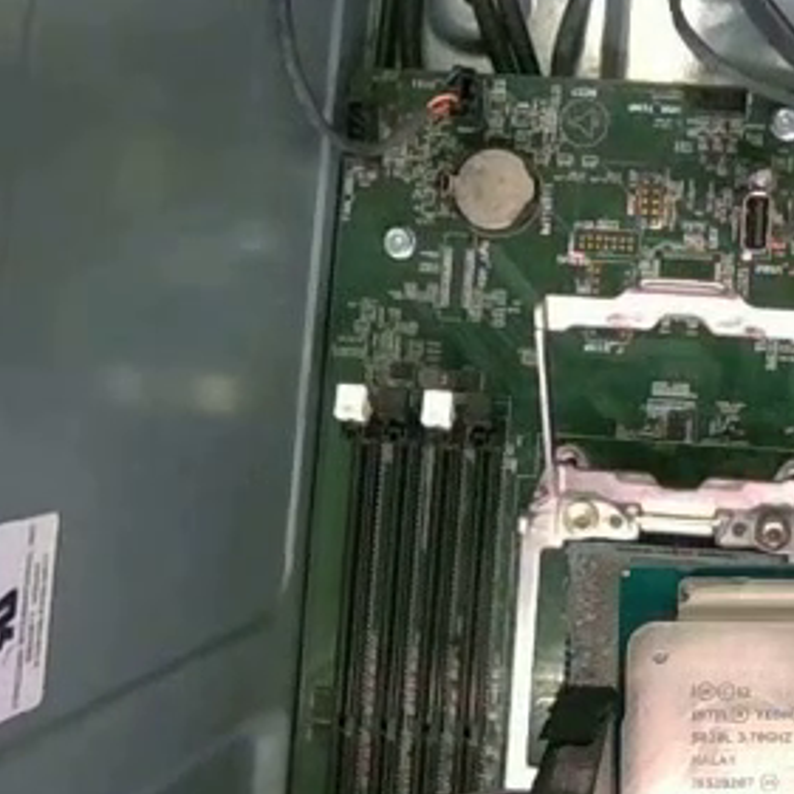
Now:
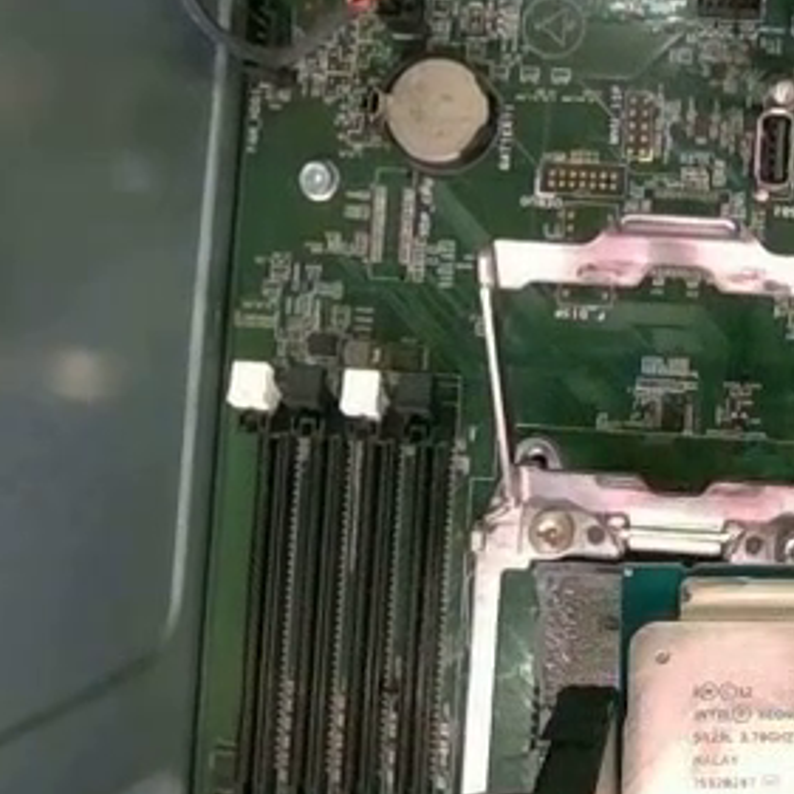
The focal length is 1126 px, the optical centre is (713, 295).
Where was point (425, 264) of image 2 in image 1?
[481, 308]
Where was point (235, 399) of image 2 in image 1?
[339, 413]
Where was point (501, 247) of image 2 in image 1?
[550, 301]
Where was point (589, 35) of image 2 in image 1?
[611, 130]
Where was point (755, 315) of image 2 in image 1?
[741, 350]
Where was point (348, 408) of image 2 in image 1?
[427, 420]
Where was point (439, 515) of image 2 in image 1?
[493, 505]
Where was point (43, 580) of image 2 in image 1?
[209, 546]
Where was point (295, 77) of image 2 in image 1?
[380, 161]
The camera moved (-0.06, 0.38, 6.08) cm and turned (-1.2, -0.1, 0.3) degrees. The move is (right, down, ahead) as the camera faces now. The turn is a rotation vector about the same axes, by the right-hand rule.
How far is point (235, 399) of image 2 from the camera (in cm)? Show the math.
Same point in image 1: (339, 413)
Lens distortion: small
Without the rotation = (339, 413) rotated by (1.2, 0.1, -0.3) degrees = (342, 391)
Parallax in x = 342 - 235 = 107 px
Pixels from centre = 342 - 713 = -371 px
Depth = (focal length · move right - pixels from centre · move ahead) / parallax = (1126 · (-0.06) - (-371) · 6.08) / 107 = (-67.56 - (-2255.68)) / 107 = 2188.12 / 107 = 20.4 cm
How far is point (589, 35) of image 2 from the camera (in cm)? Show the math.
Same point in image 1: (611, 130)
Lens distortion: small
Without the rotation = (611, 130) rotated by (1.2, 0.1, -0.3) degrees = (612, 106)
Parallax in y = 106 - 35 = 71 px
Pixels from centre = 106 - 295 = -189 px
Depth = (focal length · move down - pixels from centre · move ahead) / parallax = (1126 · 0.38 - (-189) · 6.08) / 71 = (427.88 - (-1149.12)) / 71 = 1577 / 71 = 22.2 cm
